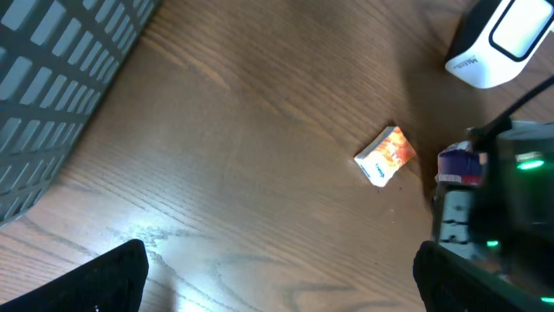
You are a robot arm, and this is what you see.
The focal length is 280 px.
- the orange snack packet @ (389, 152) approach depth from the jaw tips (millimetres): 277
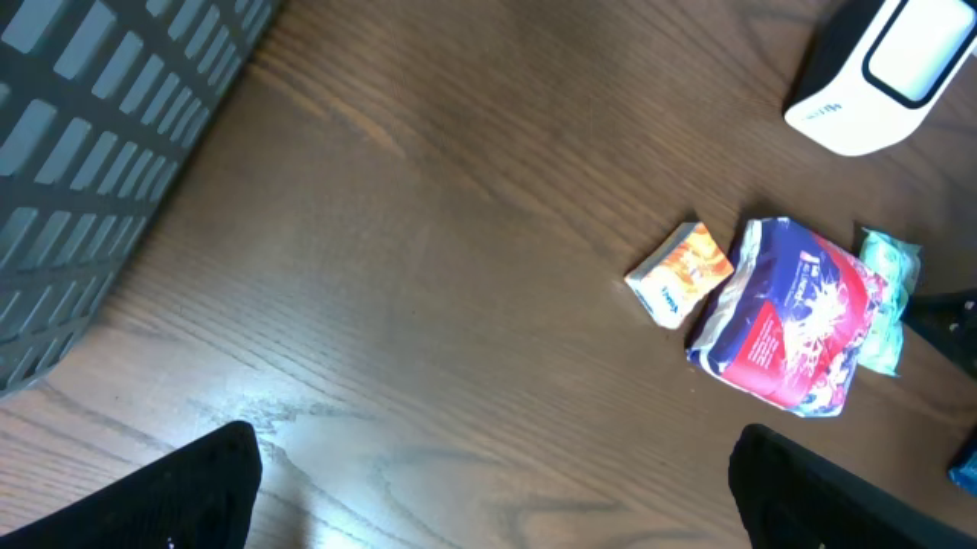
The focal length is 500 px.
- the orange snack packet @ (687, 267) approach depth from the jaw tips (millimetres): 277
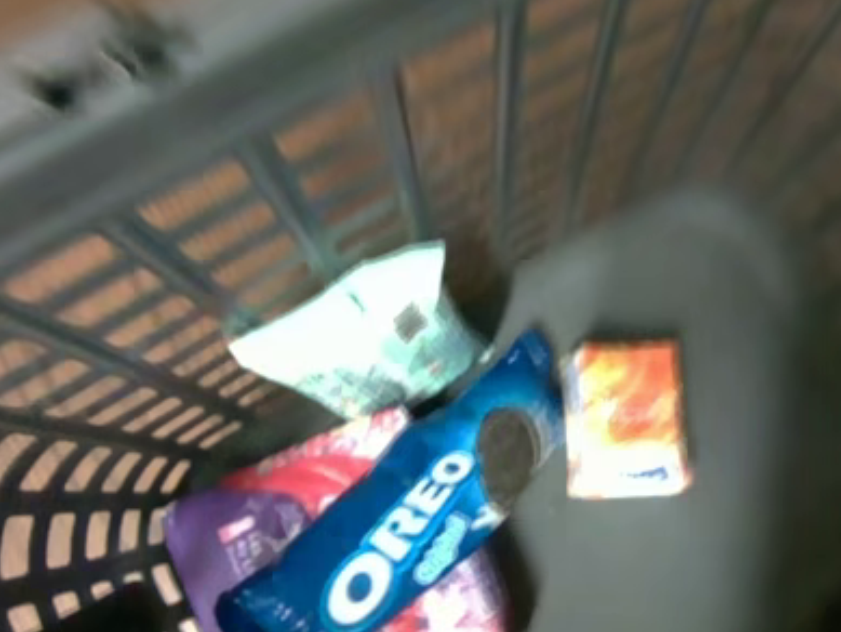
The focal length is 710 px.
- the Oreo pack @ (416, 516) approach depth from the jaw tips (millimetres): 169
